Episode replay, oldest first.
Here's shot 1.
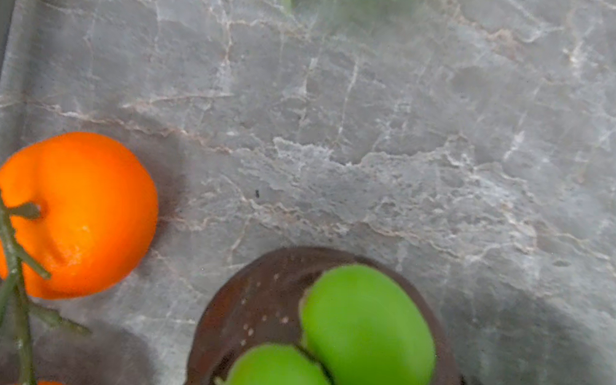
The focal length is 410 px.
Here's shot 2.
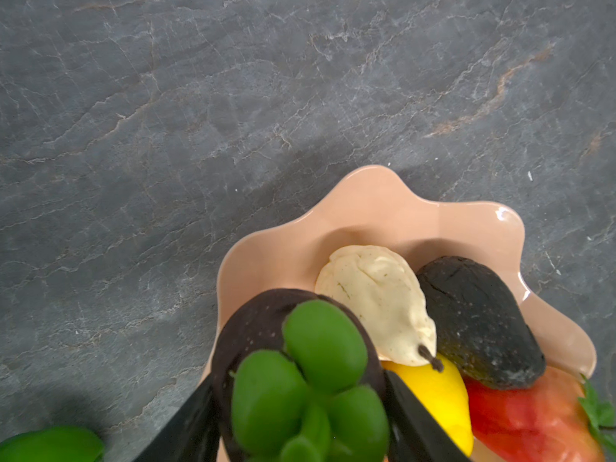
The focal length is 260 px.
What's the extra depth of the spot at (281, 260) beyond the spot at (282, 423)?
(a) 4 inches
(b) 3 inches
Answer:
a
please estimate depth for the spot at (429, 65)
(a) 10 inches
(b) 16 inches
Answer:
a
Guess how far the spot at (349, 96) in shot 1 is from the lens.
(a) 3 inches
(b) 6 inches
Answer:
b
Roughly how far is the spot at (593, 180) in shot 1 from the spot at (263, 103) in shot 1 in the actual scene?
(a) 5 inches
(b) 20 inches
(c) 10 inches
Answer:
a
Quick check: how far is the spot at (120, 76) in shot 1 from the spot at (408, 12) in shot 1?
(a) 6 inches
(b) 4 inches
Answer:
b
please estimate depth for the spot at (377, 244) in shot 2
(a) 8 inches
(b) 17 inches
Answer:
a
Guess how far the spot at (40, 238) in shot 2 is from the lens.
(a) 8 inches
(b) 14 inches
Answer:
a
